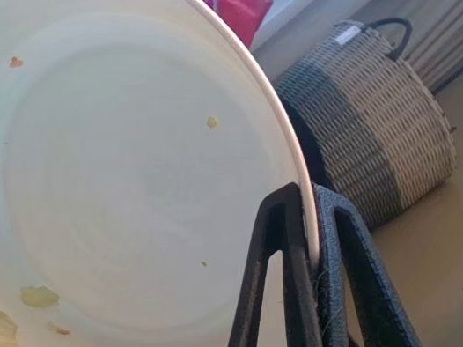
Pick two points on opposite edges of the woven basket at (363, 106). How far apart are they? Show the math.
Physical span: about 39.2 cm
Edges: (332, 30), (405, 208)
Span in pixels = sqrt((405 - 332)^2 + (208 - 30)^2) = 192 px
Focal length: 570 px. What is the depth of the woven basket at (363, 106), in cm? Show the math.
Distance from the camera = focal length * physical span / span in pixels = 570 * 39.2 / 192 = 116.4 cm
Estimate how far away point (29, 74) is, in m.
0.147
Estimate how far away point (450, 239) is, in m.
1.102
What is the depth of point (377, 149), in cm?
107.0
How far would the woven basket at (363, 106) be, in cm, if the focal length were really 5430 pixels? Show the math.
Distance from the camera = focal length * physical span / span in pixels = 5430 * 39.2 / 192 = 1108.6 cm
